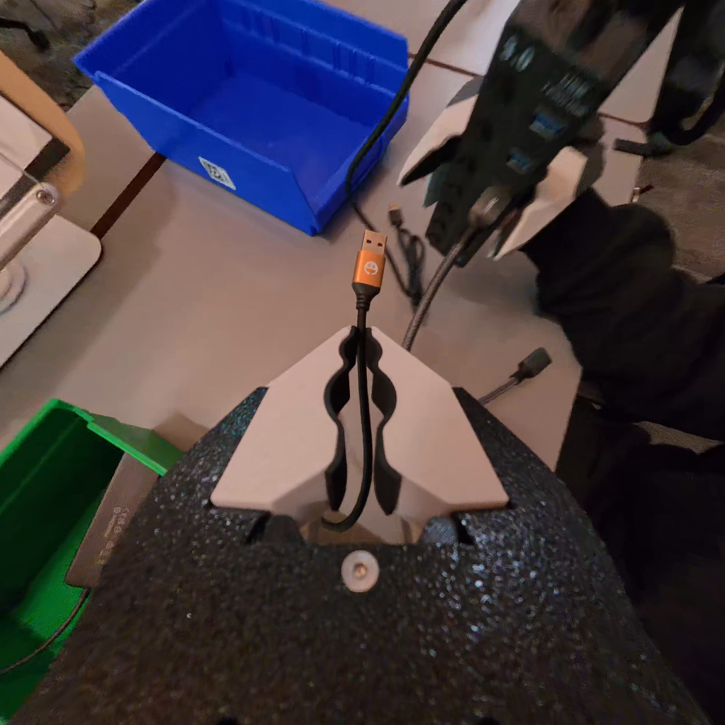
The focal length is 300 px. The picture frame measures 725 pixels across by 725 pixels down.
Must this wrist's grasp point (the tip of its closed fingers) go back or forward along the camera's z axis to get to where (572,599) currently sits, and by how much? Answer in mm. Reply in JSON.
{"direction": "back", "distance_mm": 104}

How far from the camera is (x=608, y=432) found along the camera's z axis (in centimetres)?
37.0

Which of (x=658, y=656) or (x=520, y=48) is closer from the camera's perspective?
(x=658, y=656)

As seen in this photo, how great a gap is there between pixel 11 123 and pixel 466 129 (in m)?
0.363

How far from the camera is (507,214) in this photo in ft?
0.593

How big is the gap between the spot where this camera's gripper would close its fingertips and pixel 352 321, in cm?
19.6

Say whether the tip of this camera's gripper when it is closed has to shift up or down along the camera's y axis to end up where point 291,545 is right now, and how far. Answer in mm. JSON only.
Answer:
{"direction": "down", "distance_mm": 47}

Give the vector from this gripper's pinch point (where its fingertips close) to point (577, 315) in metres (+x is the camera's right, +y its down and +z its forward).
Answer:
(0.213, -0.032, 0.148)

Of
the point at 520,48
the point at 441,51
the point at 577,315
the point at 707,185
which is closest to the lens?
the point at 520,48

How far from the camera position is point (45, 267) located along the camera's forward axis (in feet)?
1.184

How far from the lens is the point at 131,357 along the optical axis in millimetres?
335

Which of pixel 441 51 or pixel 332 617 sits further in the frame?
pixel 441 51

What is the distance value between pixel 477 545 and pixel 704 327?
0.350 meters

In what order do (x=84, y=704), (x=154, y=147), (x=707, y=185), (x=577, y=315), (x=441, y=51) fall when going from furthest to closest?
(x=707, y=185) → (x=441, y=51) → (x=154, y=147) → (x=577, y=315) → (x=84, y=704)

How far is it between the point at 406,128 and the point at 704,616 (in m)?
0.580

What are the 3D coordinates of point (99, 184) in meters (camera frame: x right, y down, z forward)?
(-0.344, -0.233, 0.398)

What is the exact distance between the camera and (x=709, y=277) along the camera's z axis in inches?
46.25

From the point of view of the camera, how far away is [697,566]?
0.747 ft

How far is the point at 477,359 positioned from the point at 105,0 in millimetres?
2757

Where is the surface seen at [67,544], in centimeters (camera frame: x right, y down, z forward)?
(-27.7, 17.0, 28.5)

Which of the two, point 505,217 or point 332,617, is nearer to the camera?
point 332,617

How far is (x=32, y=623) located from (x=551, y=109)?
51.5 centimetres

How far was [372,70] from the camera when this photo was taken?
360mm

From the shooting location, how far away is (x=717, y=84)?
2.330ft

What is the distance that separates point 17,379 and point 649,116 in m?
0.869

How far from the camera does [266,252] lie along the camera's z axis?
1.219 feet

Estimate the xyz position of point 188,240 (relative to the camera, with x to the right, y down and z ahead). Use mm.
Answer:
(-215, -151, 376)
